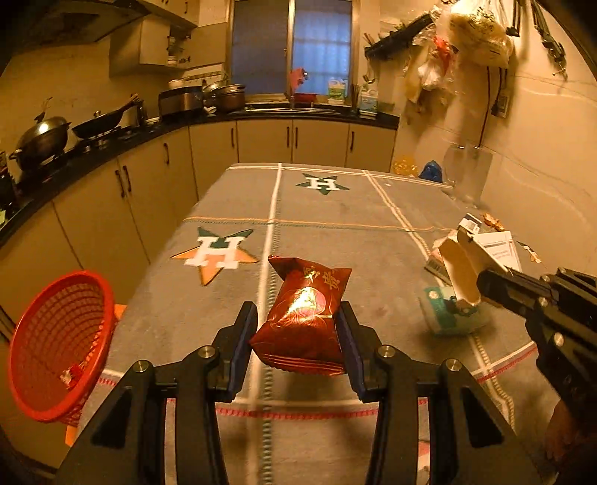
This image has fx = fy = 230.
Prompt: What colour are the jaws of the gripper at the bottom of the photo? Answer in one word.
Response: Black

Prompt: how far away is the spot at (106, 181) from the red snack packet at (304, 321)
[mm]
Response: 984

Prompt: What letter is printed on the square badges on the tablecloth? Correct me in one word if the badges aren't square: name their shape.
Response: Star

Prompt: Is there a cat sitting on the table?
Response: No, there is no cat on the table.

Prompt: When you look at this picture and think about how far things are from the camera, which would you say is nearer, the spot at (295, 296) or the spot at (244, 66)?
Response: spot at (295, 296)

Prompt: Find the depth of the red snack packet at (304, 321). [mm]
Response: 96

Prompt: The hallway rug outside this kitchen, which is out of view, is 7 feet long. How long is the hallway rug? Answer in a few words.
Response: 7 feet long

Prompt: Is the spot at (295, 331) more in the foreground than the spot at (280, 267)? Reply YES or NO.
Response: YES

